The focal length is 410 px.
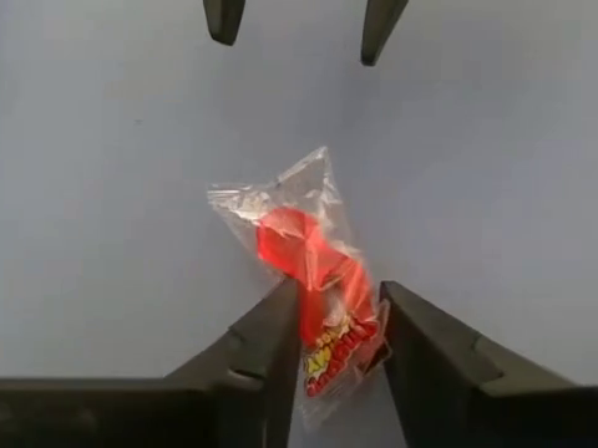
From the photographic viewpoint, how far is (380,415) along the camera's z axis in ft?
0.323

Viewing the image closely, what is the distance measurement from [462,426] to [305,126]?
0.109 meters

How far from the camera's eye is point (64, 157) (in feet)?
0.497

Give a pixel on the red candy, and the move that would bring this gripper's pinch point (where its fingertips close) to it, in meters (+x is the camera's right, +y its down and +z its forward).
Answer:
(309, 269), offset (-0.010, -0.007, -0.001)

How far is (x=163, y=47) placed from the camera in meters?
0.174

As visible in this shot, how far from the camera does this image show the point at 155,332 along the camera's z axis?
0.379 feet

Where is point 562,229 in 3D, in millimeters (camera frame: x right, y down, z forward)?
(77, 2, 115)

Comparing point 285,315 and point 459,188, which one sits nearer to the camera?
point 285,315

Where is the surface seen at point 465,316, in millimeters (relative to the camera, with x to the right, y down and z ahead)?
(45, 25, 107)

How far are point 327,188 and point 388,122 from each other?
36mm

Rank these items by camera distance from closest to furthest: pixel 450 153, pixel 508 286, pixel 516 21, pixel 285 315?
pixel 285 315
pixel 508 286
pixel 450 153
pixel 516 21

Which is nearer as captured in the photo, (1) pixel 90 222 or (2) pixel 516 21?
(1) pixel 90 222

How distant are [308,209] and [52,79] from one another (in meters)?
0.133

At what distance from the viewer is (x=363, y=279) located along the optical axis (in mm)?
107

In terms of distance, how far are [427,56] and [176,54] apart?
0.103 metres

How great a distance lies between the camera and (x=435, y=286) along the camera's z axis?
11.2 cm

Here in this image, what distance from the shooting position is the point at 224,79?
160 millimetres

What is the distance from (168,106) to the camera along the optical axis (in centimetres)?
15.7
